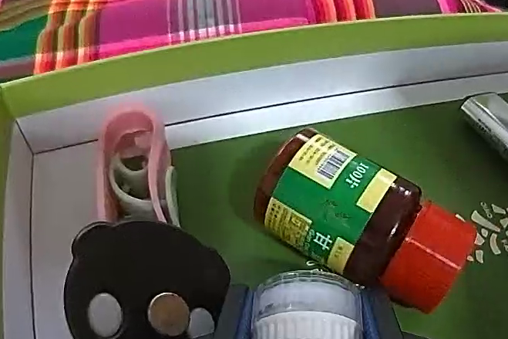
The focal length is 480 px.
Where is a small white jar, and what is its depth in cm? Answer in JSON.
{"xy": [304, 335], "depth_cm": 10.1}
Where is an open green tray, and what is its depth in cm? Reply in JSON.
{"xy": [274, 53], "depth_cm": 15.6}
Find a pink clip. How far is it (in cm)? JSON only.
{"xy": [135, 169], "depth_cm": 13.7}
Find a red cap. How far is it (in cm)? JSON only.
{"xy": [430, 257], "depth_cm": 11.5}
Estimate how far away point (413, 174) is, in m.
0.162
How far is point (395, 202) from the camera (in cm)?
11.7
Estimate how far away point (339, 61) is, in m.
0.167
